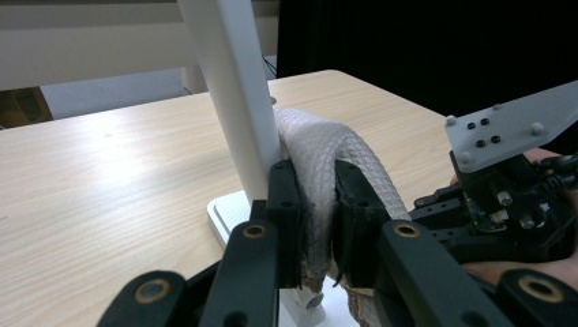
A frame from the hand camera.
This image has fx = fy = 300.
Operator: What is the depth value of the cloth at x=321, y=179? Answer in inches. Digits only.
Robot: 3.5
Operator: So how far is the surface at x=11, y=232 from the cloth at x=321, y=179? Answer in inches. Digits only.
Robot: 12.7
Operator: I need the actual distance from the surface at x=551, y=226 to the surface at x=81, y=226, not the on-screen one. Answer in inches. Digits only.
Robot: 14.2
